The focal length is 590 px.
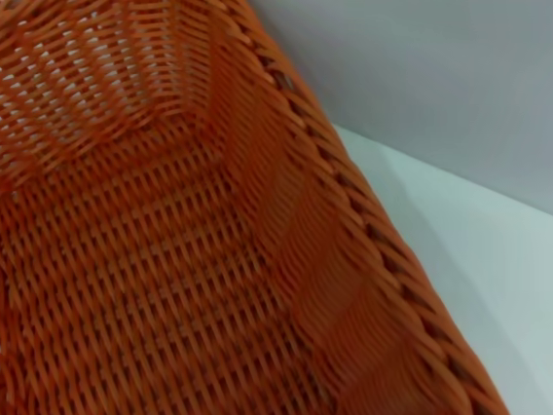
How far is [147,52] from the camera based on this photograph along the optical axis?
0.298m

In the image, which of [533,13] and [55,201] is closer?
[533,13]

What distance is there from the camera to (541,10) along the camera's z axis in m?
0.191

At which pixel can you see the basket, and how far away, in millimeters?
(398, 274), 189 millimeters

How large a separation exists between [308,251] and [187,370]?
0.077 meters

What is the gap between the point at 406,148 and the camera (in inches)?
11.97

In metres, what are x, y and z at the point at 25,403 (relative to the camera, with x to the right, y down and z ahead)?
(-0.109, 0.086, 0.260)

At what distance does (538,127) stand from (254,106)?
11.5cm

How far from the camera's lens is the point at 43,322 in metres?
0.281

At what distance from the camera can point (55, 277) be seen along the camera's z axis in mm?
289

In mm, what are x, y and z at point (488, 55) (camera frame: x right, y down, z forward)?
(79, -57, 220)

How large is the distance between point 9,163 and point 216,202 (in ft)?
0.358

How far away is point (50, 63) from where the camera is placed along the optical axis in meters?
0.283

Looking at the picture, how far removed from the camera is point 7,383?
263 millimetres

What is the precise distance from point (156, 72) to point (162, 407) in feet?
0.541

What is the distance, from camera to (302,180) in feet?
0.750

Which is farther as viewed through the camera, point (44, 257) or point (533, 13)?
point (44, 257)
